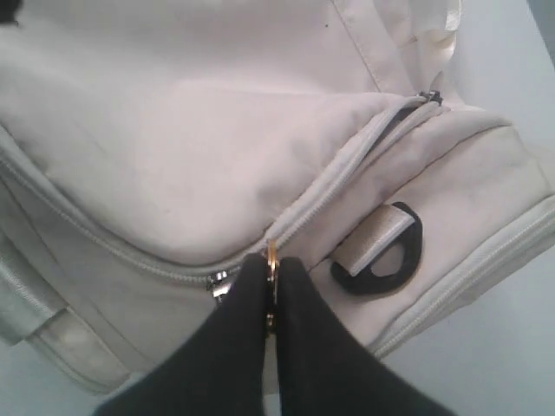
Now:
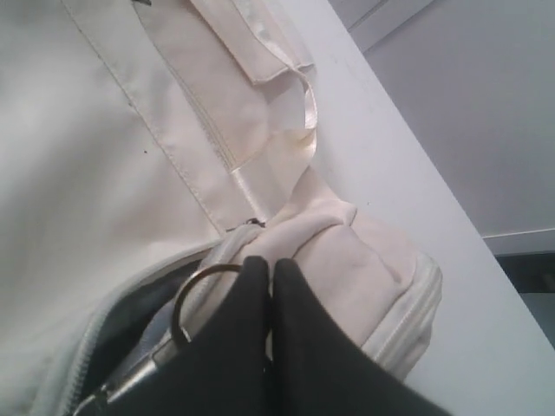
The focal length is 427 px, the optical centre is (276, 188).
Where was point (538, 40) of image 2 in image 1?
out of view
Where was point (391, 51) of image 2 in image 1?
out of view
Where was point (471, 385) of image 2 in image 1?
[551, 305]
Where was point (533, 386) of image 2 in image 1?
out of view
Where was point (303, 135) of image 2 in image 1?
[443, 37]
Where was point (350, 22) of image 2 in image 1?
out of view
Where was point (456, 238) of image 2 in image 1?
out of view
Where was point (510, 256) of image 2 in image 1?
out of view
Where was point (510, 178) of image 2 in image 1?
out of view
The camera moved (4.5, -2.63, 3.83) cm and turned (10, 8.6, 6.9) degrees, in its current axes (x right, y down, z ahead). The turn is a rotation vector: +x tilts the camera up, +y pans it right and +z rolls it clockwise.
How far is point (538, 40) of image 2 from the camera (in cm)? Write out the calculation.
Match in image 1: out of view, so can't triangulate
Estimated depth ≈ 72.3 cm
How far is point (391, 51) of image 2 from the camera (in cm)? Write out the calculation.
Match in image 1: out of view, so can't triangulate
Estimated depth ≈ 92.5 cm
